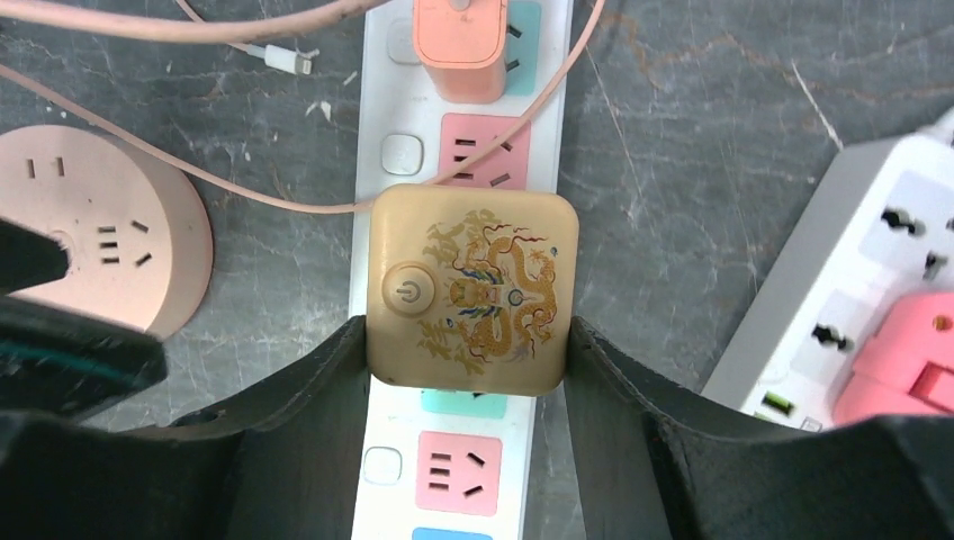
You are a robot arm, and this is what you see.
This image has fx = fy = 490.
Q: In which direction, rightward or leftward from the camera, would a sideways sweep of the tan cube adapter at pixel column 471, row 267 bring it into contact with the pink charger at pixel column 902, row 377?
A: rightward
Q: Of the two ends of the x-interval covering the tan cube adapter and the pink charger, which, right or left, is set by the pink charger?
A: right
